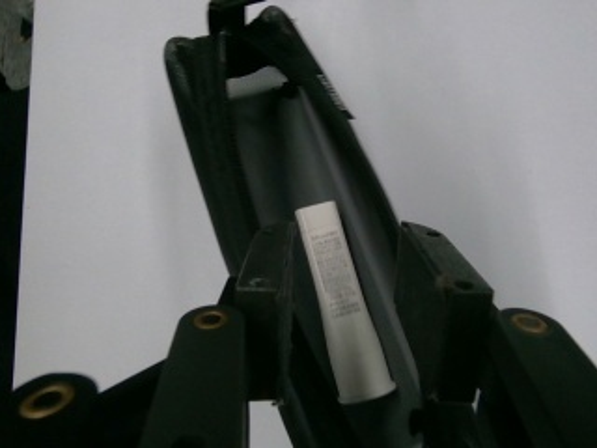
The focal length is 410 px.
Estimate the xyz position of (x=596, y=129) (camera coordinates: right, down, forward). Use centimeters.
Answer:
(16.6, -5.2, 22.1)

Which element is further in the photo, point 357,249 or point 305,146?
point 305,146

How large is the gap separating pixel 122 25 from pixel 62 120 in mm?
66

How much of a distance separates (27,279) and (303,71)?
0.173m

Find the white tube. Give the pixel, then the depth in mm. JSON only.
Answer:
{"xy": [344, 299], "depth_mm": 187}

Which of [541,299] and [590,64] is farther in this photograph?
[590,64]

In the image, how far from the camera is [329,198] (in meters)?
0.209

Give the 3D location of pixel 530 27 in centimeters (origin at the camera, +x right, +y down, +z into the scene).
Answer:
(13.7, -11.6, 23.4)

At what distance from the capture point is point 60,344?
0.203 m

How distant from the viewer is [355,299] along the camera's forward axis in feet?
0.613

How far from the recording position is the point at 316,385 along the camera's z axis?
5.10 inches

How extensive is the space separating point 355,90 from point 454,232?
0.095m

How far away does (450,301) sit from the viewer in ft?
0.229

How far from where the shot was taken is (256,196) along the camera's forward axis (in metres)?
0.214

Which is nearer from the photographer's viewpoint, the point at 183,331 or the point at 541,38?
the point at 183,331

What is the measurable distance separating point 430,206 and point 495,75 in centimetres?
8.8

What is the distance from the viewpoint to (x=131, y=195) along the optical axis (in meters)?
0.217

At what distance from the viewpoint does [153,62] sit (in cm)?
23.3
